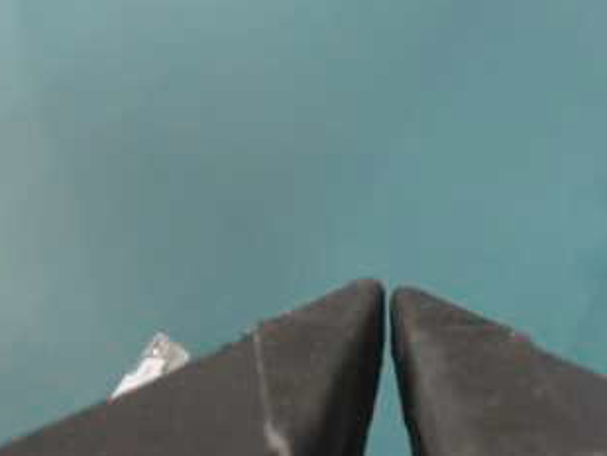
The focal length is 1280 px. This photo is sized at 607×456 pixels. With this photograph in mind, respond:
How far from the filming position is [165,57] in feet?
1.156

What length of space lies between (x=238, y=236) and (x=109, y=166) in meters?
0.037

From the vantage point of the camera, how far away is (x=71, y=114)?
0.328 metres

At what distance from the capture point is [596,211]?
0.342 m

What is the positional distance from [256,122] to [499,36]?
92 mm

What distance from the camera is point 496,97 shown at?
14.57 inches

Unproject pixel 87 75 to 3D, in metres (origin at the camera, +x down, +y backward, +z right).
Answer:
(-0.040, -0.340, -0.056)

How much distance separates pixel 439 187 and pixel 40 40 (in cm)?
11.2

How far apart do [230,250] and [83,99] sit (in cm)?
6.0

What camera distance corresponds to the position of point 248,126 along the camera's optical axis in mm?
341

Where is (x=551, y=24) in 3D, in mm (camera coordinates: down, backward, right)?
(-64, -400, 78)

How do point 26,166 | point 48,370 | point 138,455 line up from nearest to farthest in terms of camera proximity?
point 138,455 → point 48,370 → point 26,166

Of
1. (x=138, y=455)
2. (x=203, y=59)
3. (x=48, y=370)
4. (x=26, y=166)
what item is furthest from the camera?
(x=203, y=59)

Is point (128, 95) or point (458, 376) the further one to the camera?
point (128, 95)

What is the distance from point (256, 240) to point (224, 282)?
0.017m

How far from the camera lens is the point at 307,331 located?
12.3 centimetres

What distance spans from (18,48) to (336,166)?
0.287 ft

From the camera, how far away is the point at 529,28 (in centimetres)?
39.6

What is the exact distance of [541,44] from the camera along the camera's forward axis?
0.392 meters

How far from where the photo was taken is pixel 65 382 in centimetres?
27.1

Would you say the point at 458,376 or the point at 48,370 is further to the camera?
the point at 48,370

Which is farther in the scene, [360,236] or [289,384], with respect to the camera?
[360,236]

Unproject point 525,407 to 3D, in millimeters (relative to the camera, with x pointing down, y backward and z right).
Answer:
(14, -98, 17)
